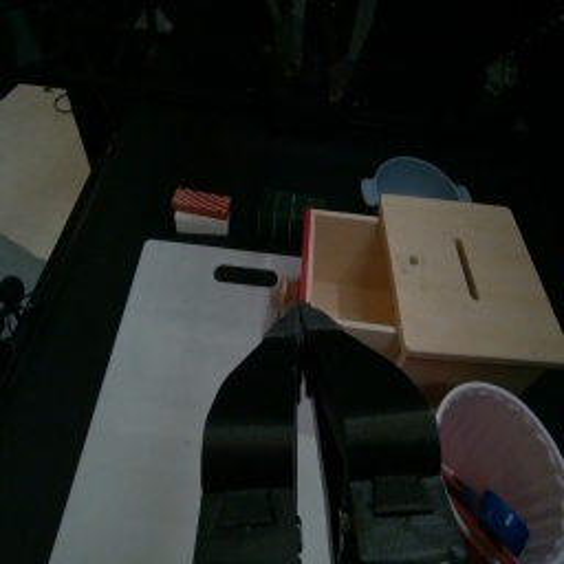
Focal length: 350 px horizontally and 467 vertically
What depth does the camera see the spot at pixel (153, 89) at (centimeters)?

63.4

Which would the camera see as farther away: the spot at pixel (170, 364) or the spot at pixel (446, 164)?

spot at pixel (446, 164)

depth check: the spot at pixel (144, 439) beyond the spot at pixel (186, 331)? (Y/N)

N

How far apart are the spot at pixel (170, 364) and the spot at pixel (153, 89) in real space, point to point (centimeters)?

43.8

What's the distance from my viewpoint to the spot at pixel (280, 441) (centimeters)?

7.2

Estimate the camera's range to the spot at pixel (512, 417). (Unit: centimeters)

27.2

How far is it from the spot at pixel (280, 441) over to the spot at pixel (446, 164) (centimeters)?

65.1

